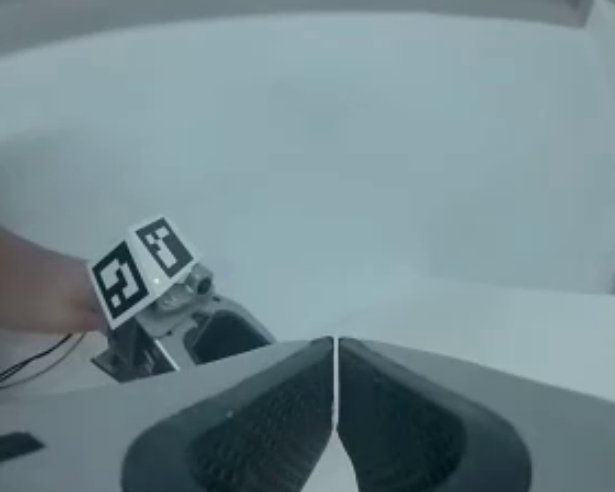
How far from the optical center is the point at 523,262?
0.797 m

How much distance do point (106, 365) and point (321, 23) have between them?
27.36 inches

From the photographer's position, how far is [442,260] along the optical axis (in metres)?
0.709

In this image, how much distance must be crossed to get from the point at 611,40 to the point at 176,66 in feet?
6.311

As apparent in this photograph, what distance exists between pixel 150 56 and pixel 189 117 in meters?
0.142

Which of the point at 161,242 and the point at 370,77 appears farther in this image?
the point at 370,77

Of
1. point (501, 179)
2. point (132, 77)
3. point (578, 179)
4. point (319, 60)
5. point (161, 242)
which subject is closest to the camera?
point (161, 242)

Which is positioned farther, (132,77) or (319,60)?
(319,60)

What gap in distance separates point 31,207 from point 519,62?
125.0cm

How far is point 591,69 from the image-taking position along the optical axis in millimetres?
985

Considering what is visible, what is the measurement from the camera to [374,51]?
0.636 metres

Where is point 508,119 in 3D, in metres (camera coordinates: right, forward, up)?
(0.546, 0.752, 0.327)

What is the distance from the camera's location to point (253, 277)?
1.956ft

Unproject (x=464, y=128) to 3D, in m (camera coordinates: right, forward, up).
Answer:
(0.380, 0.705, 0.275)

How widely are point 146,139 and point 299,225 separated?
31.6 cm

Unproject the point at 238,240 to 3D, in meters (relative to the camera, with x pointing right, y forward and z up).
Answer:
(-0.123, 0.586, 0.008)

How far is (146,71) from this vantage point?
1.676ft

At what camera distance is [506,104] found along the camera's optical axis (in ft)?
2.456

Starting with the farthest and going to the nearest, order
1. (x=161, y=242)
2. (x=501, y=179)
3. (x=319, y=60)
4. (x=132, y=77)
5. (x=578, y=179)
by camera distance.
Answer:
(x=578, y=179) > (x=501, y=179) > (x=319, y=60) > (x=132, y=77) > (x=161, y=242)

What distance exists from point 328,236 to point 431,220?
0.793 feet

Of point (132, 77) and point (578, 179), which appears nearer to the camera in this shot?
point (132, 77)

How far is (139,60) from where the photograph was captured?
1.655 feet

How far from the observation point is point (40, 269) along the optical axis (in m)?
0.290
